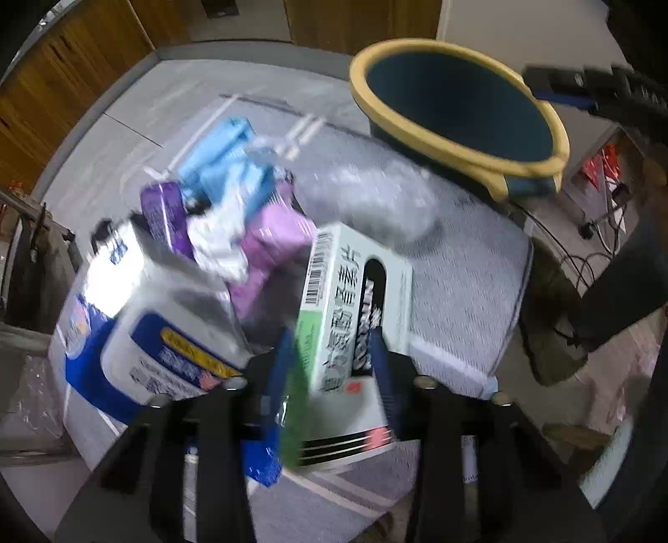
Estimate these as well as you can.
| estimated depth of the spot at (132, 343) (inches) | 3.6 |
| farther target (the spot at (504, 252), the spot at (370, 449)) | spot at (504, 252) |
| the spot at (376, 204) vs the spot at (181, 82) farther | spot at (181, 82) |
| depth at the spot at (399, 433) (inches) | 2.6 |
| depth at the spot at (441, 161) (inches) | 6.8 |
| the spot at (504, 252) → the spot at (441, 161) length (inches) | 3.5 |
